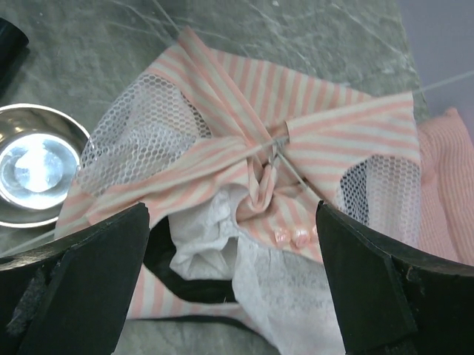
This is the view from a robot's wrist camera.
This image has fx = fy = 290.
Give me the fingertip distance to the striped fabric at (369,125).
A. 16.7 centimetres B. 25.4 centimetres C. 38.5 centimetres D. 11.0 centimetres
B.
